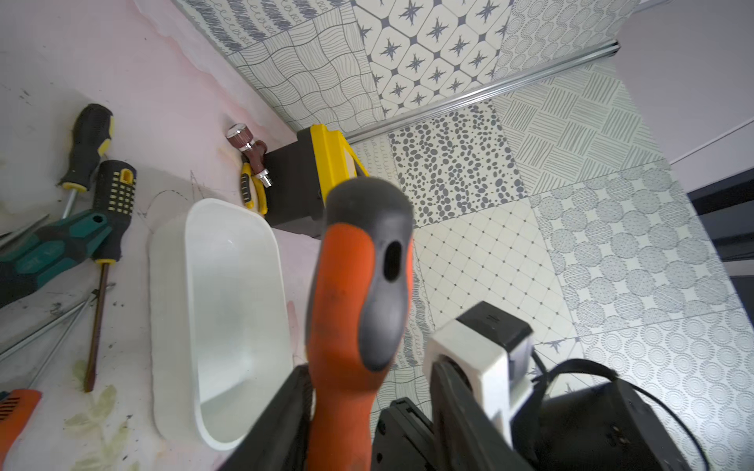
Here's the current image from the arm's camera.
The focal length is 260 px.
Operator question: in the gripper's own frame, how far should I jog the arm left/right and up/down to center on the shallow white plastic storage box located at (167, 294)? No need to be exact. left by 20 cm, down by 8 cm
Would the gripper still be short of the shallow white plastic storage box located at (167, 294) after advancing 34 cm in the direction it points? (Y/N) N
